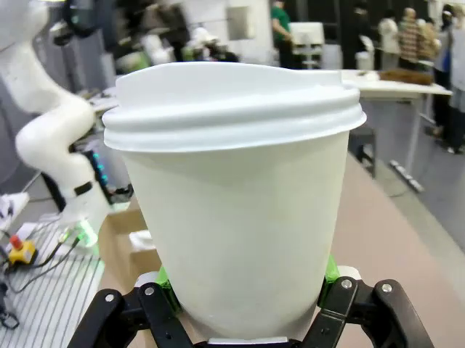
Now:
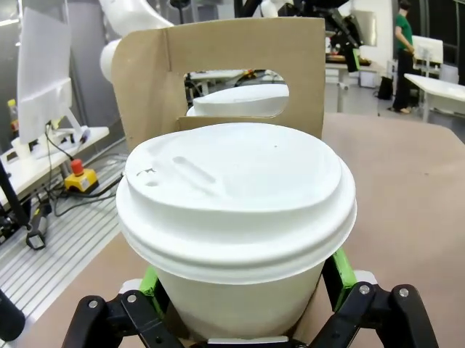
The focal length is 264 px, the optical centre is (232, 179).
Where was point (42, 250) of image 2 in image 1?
[18, 327]
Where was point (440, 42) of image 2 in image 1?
[319, 24]
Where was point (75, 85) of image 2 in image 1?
out of view
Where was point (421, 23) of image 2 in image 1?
[298, 9]
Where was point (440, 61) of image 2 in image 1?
[321, 42]
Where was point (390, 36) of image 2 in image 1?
[268, 28]
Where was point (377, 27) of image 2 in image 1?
[255, 21]
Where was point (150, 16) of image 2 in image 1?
[51, 93]
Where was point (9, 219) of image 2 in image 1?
out of view
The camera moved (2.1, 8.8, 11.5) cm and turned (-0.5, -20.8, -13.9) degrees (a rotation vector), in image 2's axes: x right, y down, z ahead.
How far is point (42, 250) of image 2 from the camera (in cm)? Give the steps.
Same point in image 1: (18, 327)
Lens distortion: too large to triangulate
Estimated depth ≈ 50.6 cm
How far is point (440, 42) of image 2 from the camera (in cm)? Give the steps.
Same point in image 1: (319, 24)
Lens distortion: too large to triangulate
Estimated depth ≈ 323.8 cm
